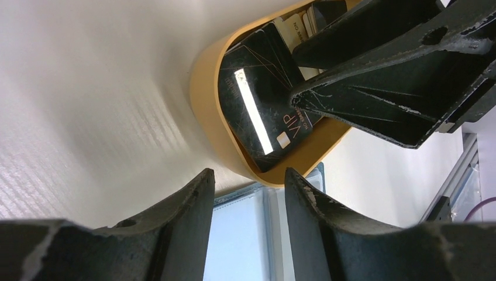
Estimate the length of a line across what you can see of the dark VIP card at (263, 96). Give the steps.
Real span ≈ 8.4 cm
Opposite edges: (235, 46), (293, 148)
Span in pixels = √((293 − 235)² + (148 − 46)²) = 117 px
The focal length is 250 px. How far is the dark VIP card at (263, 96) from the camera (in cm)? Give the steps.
Distance from the camera = focal length × real span / span in pixels = 250 × 8.4 / 117 = 17.9 cm
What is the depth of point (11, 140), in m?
0.116
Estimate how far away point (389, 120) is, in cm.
14.8
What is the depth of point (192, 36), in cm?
16.2
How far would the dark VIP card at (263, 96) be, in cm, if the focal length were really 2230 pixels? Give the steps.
Distance from the camera = focal length × real span / span in pixels = 2230 × 8.4 / 117 = 160.1 cm
